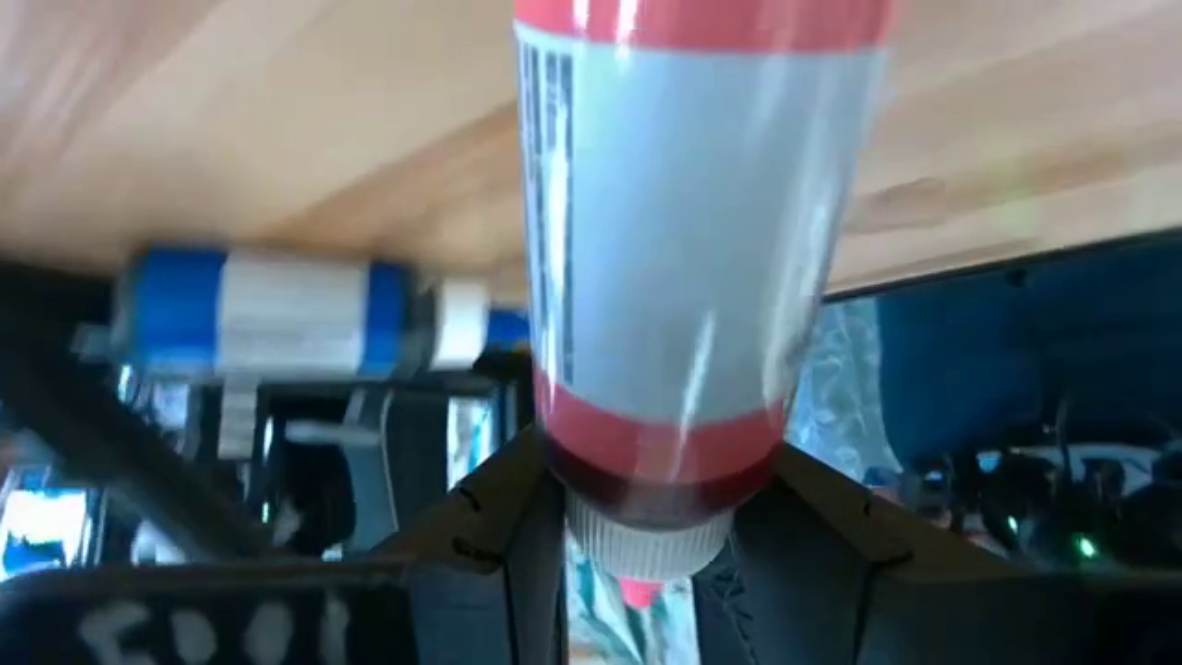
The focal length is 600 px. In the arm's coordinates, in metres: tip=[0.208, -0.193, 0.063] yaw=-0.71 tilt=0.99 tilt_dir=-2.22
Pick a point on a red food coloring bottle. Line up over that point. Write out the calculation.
Red food coloring bottle: pixel (693, 259)
Going straight down, the gripper lands at: (614, 132)
Gap right in the picture: about 0.001 m
Gap up in the picture: about 0.059 m (measured in the arm's xy plane; from this camera angle, the point appears below the landing spot)
Picture right, in the arm's axes = (cos(yaw), sin(yaw)) = (cos(-0.71), sin(-0.71)) = (0.758, -0.652)
Picture up, in the arm's axes = (-sin(yaw), cos(yaw)) = (0.652, 0.758)
Move = gap right * picture right + gap up * picture up = 0.001 * (0.758, -0.652) + 0.059 * (0.652, 0.758) = (0.039, 0.044) m
New position = tip + move = (0.208, -0.193) + (0.039, 0.044) = (0.247, -0.149) m
Length of the move = sqrt(0.039^2 + 0.044^2) = 0.059 m
Lined up already (within 0.02 m)? 0.059 >= 0.02, so no
